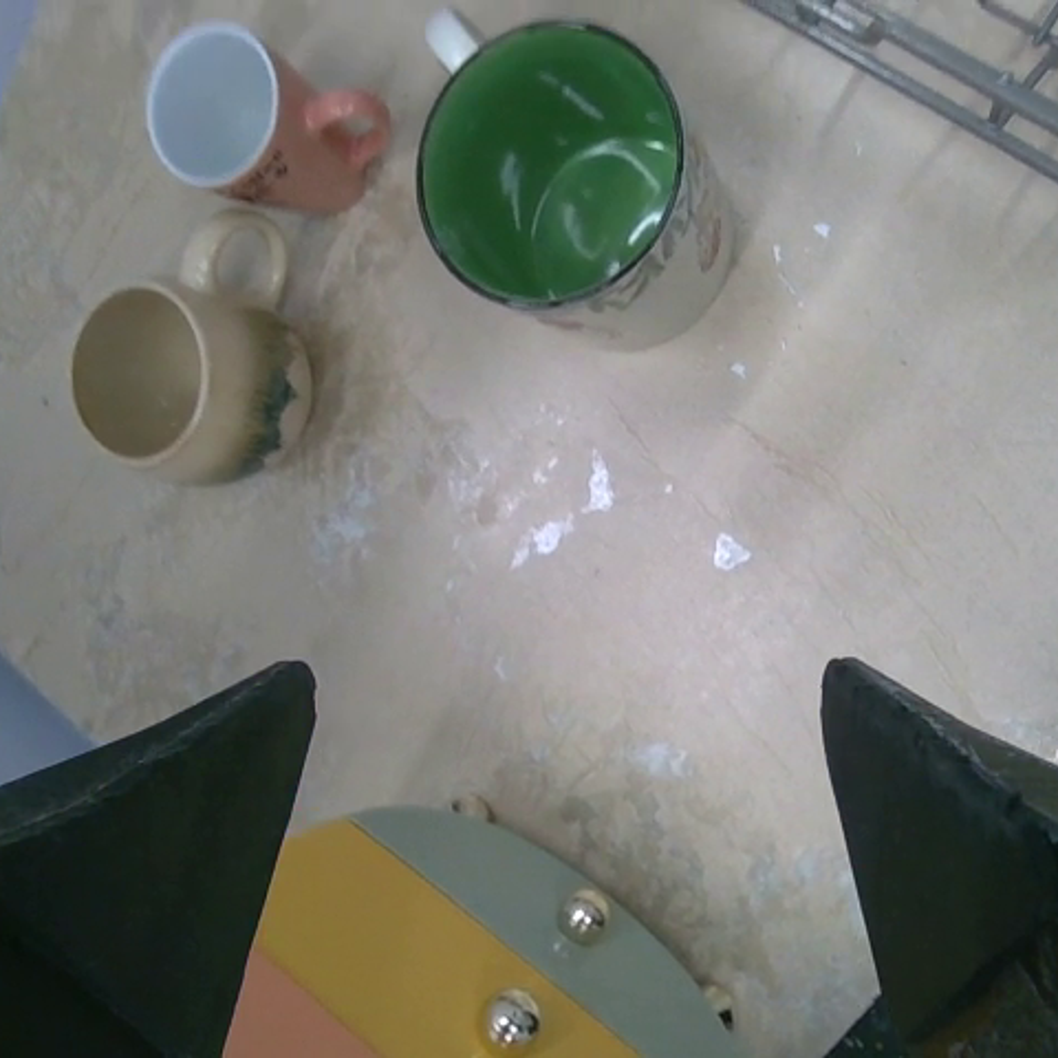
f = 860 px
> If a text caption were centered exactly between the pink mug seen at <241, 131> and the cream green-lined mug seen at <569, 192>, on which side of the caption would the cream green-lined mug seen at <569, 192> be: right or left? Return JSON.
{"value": "right"}
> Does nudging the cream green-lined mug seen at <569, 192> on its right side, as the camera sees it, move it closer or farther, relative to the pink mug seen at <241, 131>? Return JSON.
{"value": "closer"}
